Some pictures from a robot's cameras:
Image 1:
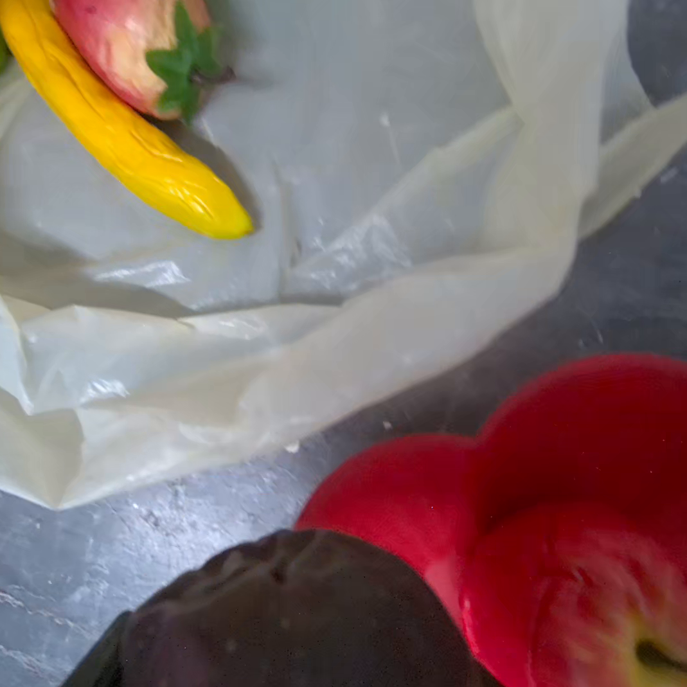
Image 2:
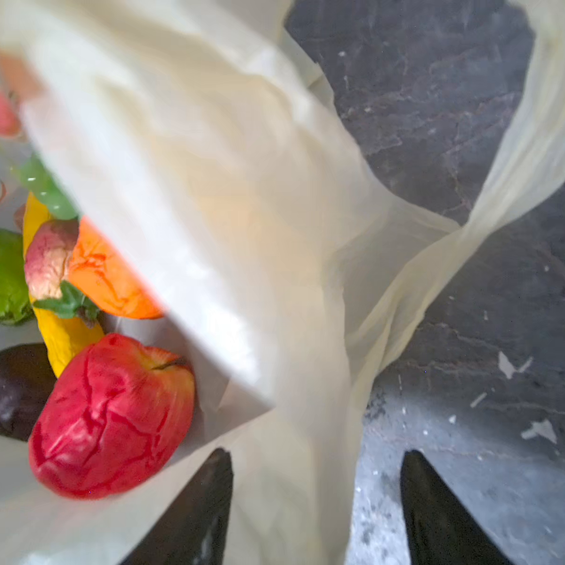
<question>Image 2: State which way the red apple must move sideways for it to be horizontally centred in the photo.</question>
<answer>right</answer>
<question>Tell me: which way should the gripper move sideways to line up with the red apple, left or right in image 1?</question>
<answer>right</answer>
